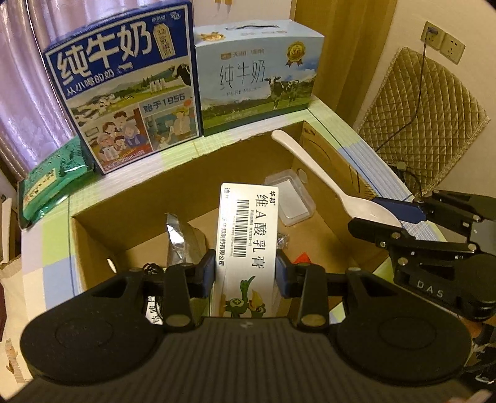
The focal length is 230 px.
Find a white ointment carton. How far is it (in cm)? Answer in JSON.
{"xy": [248, 235], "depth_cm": 14.6}
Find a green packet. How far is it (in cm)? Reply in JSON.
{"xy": [50, 183], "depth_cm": 32.1}
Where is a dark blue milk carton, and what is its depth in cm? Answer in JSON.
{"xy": [123, 86], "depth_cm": 29.1}
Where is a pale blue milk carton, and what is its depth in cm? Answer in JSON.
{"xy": [257, 77], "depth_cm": 39.9}
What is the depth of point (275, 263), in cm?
14.3
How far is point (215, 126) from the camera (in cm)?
45.5
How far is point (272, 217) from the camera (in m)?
0.148
